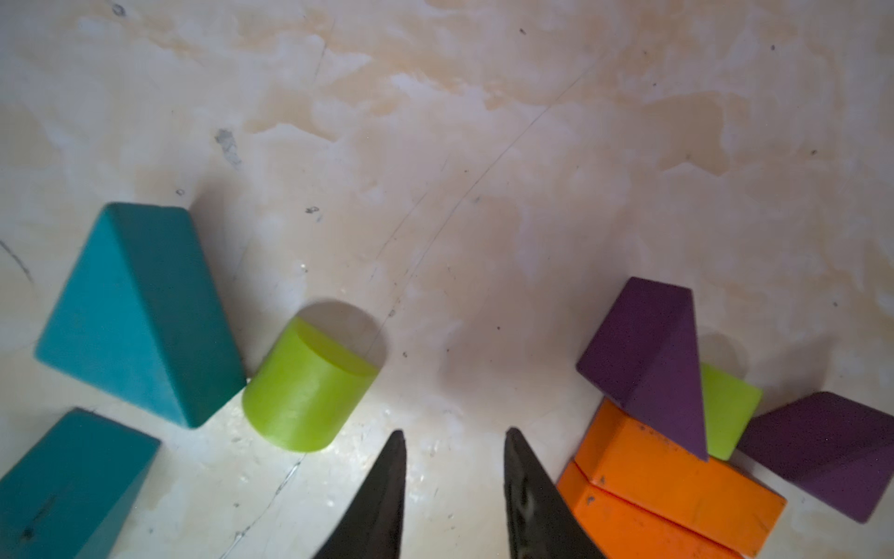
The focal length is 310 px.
Q: A sideways reach starts at the lime-green stub located at <726, 412> and ends at the teal triangle located at <134, 310>. Which image direction is that, right or left?
A: left
Q: Suppose the lime-green stub located at <726, 412> slid a tiny bit right within the picture. Would its on-screen distance from the teal triangle located at <134, 310> grow?
A: yes
Q: Would the teal triangle located at <134, 310> need a longer hook than the lime-green stub located at <726, 412> to pull it in to the camera?
A: no
